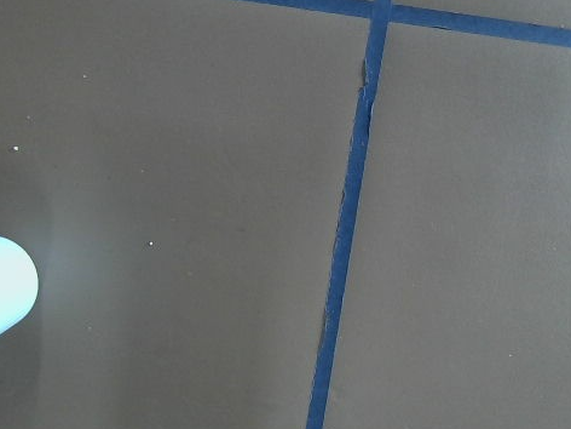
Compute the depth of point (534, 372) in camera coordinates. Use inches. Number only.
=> 12.8
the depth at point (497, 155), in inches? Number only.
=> 12.7
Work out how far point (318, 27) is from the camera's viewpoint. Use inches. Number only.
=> 13.0
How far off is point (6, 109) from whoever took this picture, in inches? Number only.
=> 13.9
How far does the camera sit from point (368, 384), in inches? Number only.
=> 13.2
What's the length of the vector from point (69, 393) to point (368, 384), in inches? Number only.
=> 7.3
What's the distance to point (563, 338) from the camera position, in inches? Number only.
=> 12.7
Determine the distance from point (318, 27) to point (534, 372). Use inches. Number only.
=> 9.5
